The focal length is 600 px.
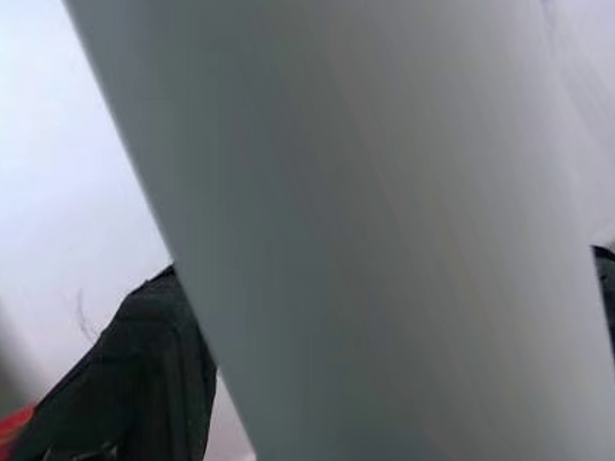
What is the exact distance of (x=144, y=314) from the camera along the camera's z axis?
77 mm

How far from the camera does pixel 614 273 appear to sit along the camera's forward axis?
0.078 meters

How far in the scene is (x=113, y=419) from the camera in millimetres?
64

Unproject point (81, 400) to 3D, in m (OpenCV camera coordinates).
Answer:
(-0.025, 0.019, 0.066)

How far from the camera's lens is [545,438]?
0.056 m

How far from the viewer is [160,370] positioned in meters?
0.070

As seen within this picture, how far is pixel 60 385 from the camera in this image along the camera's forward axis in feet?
0.224

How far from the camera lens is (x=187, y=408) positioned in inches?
3.06

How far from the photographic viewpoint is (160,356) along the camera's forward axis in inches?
2.79

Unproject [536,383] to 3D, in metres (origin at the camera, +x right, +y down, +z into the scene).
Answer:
(0.022, 0.014, 0.055)

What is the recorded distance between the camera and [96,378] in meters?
0.068

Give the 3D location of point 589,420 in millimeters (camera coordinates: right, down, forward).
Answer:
(28, 19, 57)
